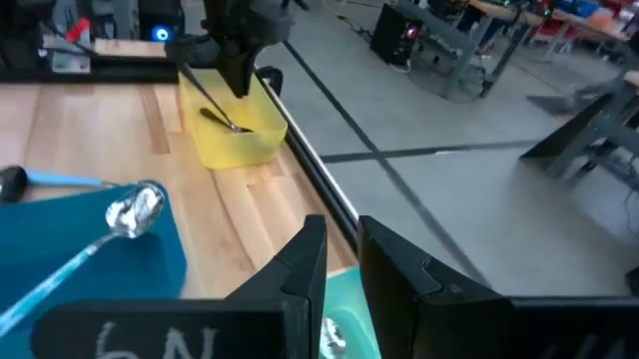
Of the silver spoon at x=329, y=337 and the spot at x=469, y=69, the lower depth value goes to the silver spoon at x=329, y=337.
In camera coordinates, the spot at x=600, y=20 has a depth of 13 feet.
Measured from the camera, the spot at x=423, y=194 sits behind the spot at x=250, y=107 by 4 feet.
